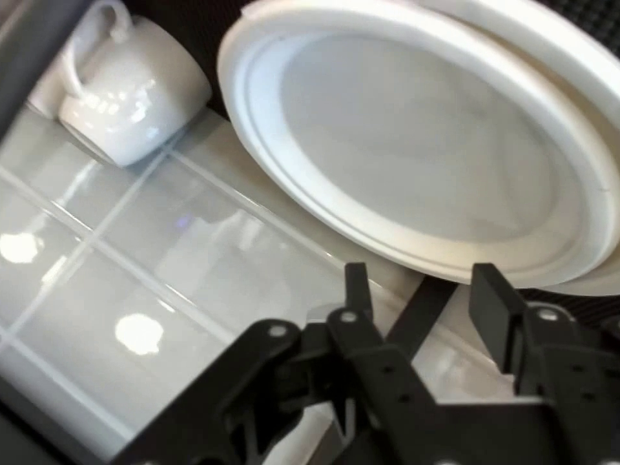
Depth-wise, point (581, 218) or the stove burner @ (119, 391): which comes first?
not found
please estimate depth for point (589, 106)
6.1 inches
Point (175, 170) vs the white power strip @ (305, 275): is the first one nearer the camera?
not visible
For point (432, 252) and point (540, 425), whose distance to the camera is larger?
point (432, 252)
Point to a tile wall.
(228, 252)
